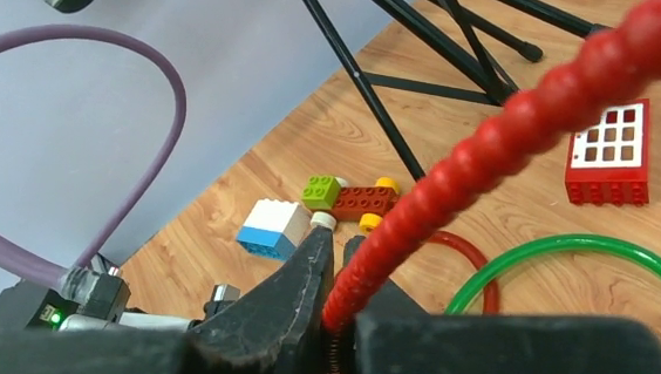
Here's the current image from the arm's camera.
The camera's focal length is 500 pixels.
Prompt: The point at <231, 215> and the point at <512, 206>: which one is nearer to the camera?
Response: The point at <512, 206>.

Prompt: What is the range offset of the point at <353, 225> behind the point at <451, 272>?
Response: 0.091 meters.

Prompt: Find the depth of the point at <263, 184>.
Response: 0.677 meters.

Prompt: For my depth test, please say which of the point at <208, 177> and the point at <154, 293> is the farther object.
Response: The point at <208, 177>.

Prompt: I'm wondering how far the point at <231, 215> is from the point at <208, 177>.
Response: 0.153 meters.

